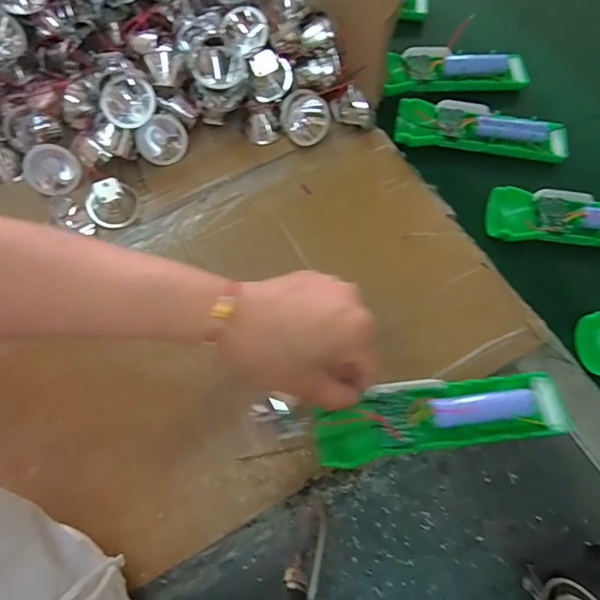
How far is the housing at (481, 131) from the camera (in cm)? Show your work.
Edges: (395, 119), (567, 139)
Real size ≈ 16.7 cm
Size in the image = √((567 − 395)² + (139 − 119)²) = 173 px
Focal length ≈ 480 px
Distance from the camera = focal length × real size / size in the image = 480 × 16.7 / 173 = 46.3 cm
